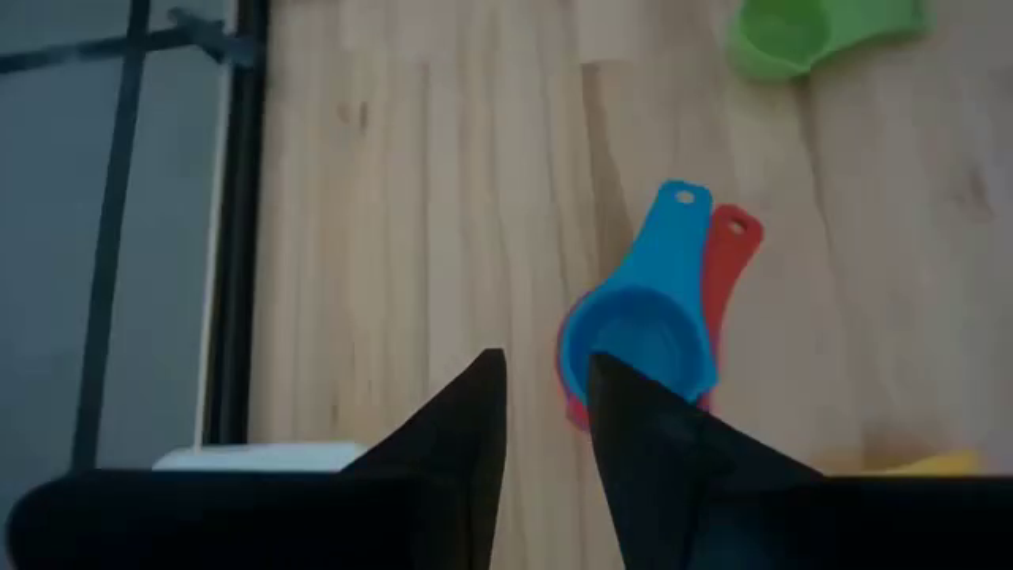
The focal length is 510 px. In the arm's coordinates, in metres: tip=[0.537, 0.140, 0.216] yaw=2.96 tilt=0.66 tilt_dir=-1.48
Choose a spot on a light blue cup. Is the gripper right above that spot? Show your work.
Light blue cup: pixel (641, 326)
Spot straight below the gripper: (601, 419)
Gap right in the image: about 0.026 m
Gap up in the image: about 0.046 m
Image right, in the arm's axes = (cos(yaw), sin(yaw)) = (cos(2.96), sin(2.96)) = (-0.984, 0.181)
Image up, in the arm's axes = (-sin(yaw), cos(yaw)) = (-0.181, -0.984)
Move = gap right * image right + gap up * image up = 0.026 * (-0.984, 0.181) + 0.046 * (-0.181, -0.984) = (-0.034, -0.041) m
Goal = tip + move = (0.537, 0.140) + (-0.034, -0.041) = (0.503, 0.099) m
Length of the move = sqrt((-0.034)^2 + (-0.041)^2) = 0.053 m
Lined up (within 0.02 m)? 0.053 >= 0.02, so no
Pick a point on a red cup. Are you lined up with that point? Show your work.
Red cup: pixel (727, 255)
Spot straight below the gripper: (601, 419)
Gap right in the image: about 0.072 m
Gap up in the image: about 0.081 m
Image right, in the arm's axes = (cos(yaw), sin(yaw)) = (cos(2.96), sin(2.96)) = (-0.984, 0.181)
Image up, in the arm's axes = (-sin(yaw), cos(yaw)) = (-0.181, -0.984)
Move = gap right * image right + gap up * image up = 0.072 * (-0.984, 0.181) + 0.081 * (-0.181, -0.984) = (-0.086, -0.067) m
Goal = tip + move = (0.537, 0.140) + (-0.086, -0.067) = (0.451, 0.073) m
Length of the move = sqrt((-0.086)^2 + (-0.067)^2) = 0.109 m
Lined up (within 0.02 m)? 0.109 >= 0.02, so no
